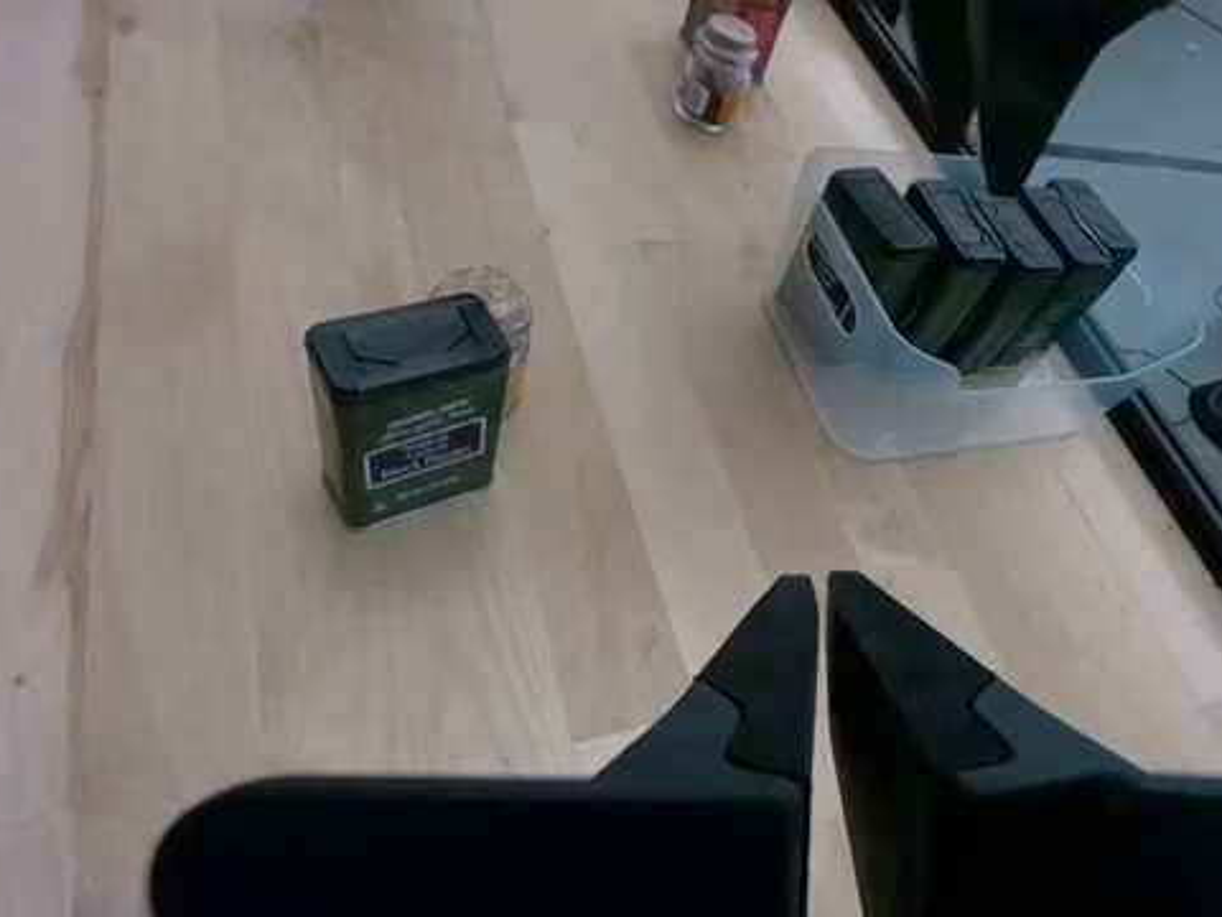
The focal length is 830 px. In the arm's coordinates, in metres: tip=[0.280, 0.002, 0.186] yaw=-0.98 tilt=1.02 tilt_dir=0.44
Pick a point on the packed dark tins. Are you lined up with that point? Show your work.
Packed dark tins: at (976, 255)
Spot straight below the gripper: (617, 882)
Error right in the picture ≈ 0.132 m
Error up in the picture ≈ 0.255 m
Picture right, in the arm's axes = (cos(yaw), sin(yaw)) = (cos(-0.98), sin(-0.98)) = (0.557, -0.830)
Picture up, in the arm's axes = (-sin(yaw), cos(yaw)) = (0.830, 0.557)
Move = error right × picture right + error up × picture up = 0.132 × (0.557, -0.830) + 0.255 × (0.830, 0.557) = (0.285, 0.032) m
Goal = tip + move = (0.280, 0.002) + (0.285, 0.032) = (0.565, 0.034) m
Length of the move = √(0.285² + 0.032²) = 0.287 m
Lined up (within 0.02 m)? 0.287 ≥ 0.02, so no
